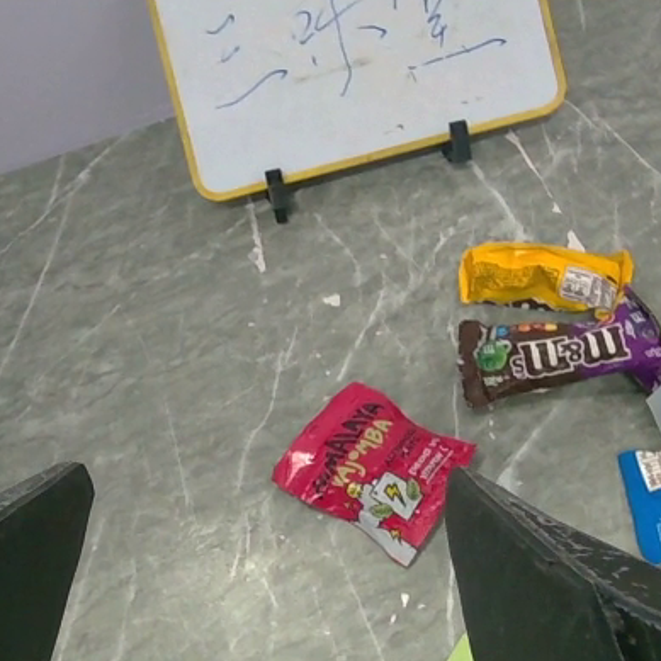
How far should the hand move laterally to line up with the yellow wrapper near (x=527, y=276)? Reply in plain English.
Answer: 5.9 inches right to line up with the yellow wrapper near (x=527, y=276).
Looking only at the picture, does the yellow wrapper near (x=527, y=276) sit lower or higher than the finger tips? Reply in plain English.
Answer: In the picture, the yellow wrapper near (x=527, y=276) appears higher than the finger tips.
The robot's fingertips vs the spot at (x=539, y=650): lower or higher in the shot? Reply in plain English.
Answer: The robot's fingertips are higher in the shot.
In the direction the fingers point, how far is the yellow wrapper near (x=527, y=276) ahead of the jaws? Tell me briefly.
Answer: Around 10.2 inches forward.
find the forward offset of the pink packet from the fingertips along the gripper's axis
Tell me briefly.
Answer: 6.1 inches along the approach axis.
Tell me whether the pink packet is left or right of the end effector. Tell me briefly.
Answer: Right, no doubt.
